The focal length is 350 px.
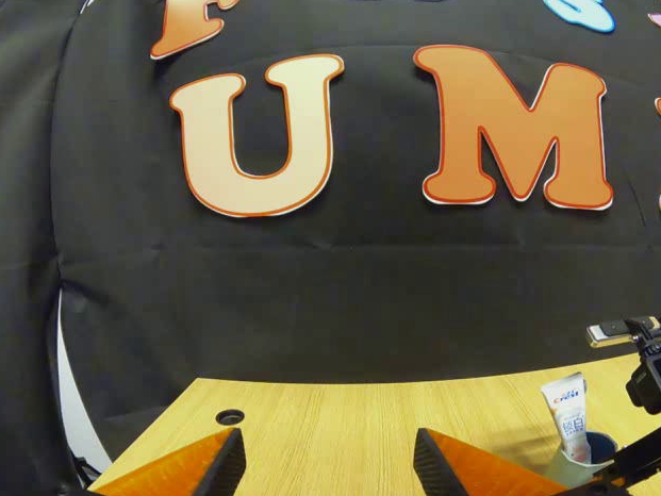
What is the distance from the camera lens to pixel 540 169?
20.02 inches

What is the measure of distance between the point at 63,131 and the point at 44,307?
0.419 m

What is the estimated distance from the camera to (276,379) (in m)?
0.695

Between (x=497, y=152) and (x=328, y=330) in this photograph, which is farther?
(x=328, y=330)

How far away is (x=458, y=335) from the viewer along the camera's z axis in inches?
24.27

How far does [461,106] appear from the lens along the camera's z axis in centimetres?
50.4

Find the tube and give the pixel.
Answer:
(569, 411)

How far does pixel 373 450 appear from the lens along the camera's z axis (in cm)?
46.0

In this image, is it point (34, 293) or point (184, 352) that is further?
point (184, 352)

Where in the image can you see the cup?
[573,470]

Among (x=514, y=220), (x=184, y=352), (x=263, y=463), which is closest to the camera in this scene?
(x=263, y=463)

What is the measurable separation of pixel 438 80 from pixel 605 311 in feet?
2.088

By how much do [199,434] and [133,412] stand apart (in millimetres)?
279

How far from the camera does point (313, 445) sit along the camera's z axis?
483 millimetres

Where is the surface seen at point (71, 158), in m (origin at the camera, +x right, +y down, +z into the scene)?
(-0.539, -0.237, 0.547)

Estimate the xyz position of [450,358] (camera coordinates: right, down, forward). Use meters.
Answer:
(0.247, 0.249, 0.629)

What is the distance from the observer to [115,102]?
1.888ft

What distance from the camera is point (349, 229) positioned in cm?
59.7

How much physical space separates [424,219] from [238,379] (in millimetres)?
562
